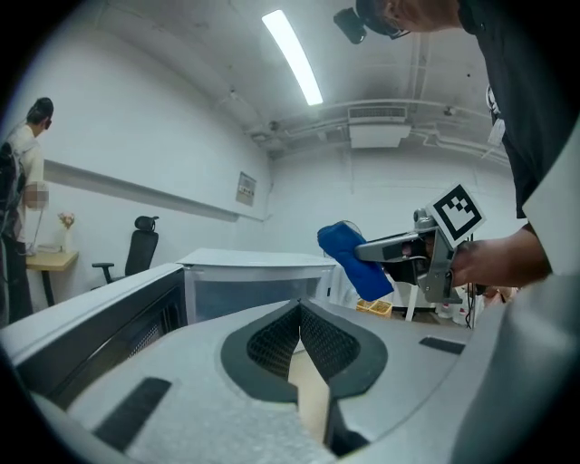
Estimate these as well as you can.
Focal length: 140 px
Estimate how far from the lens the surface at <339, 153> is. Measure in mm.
2477

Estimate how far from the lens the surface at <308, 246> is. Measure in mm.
2535

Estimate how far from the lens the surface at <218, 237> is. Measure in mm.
2073

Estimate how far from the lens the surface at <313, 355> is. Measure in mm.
81

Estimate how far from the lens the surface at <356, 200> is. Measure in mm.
2274

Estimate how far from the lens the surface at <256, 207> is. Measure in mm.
2743

